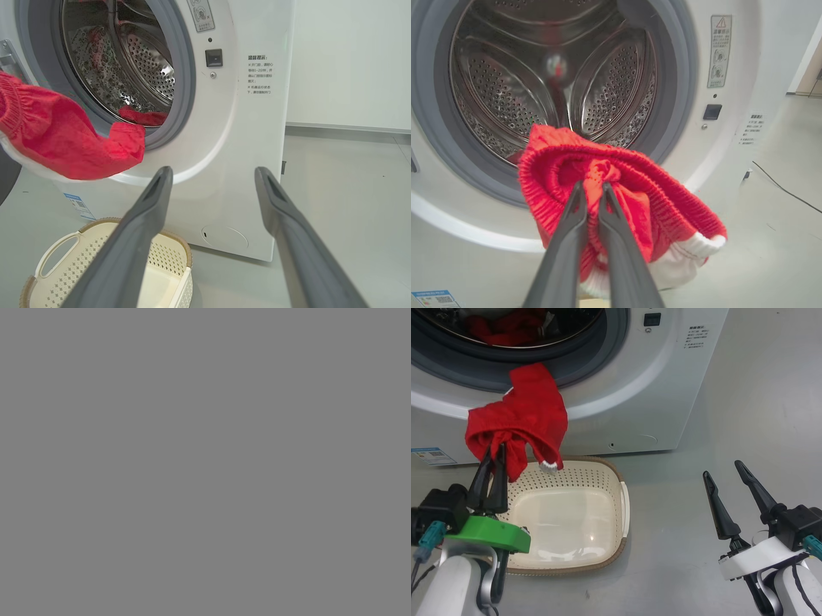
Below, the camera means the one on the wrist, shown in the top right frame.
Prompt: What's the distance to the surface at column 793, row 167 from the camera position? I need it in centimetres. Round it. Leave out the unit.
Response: 118

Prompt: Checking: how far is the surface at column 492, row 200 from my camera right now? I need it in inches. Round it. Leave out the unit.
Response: 10

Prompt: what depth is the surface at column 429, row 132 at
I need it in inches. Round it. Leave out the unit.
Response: 8

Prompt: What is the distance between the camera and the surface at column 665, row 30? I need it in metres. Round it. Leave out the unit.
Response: 0.21

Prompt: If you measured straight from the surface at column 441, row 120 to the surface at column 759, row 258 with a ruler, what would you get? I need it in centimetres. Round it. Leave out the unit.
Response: 83

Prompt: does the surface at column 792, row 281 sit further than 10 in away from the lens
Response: Yes

